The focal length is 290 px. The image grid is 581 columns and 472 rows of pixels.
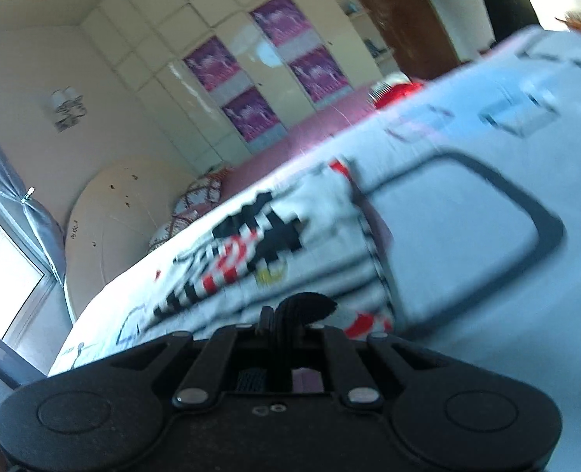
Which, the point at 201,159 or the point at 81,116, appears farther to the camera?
the point at 201,159

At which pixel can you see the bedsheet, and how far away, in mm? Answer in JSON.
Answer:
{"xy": [462, 222], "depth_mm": 251}

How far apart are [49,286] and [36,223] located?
312 millimetres

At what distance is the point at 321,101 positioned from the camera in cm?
252.1

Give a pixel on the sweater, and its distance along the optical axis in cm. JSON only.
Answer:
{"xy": [287, 234], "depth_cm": 39.9}

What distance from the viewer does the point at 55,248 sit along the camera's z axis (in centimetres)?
102.6

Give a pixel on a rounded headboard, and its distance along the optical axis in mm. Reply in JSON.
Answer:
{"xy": [120, 214], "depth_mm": 1569}

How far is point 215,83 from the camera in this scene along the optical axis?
92.78 inches

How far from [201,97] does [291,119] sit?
0.886 meters

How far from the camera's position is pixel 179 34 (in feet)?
6.706

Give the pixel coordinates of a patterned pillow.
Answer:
[194, 202]

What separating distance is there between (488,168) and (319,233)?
8.96 inches

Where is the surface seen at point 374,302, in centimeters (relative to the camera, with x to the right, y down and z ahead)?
(7.4, 5.7, 24.3)

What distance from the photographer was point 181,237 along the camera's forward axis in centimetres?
74.7

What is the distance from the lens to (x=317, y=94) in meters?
2.480

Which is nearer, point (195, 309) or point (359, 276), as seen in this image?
point (359, 276)

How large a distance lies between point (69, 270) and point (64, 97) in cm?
115.4

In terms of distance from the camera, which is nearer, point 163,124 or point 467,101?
point 467,101

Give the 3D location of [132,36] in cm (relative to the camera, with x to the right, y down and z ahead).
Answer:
(-146.4, -191.5, 195.8)

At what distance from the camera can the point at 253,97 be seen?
2.465 meters

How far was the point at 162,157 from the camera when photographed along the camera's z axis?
2.340 metres
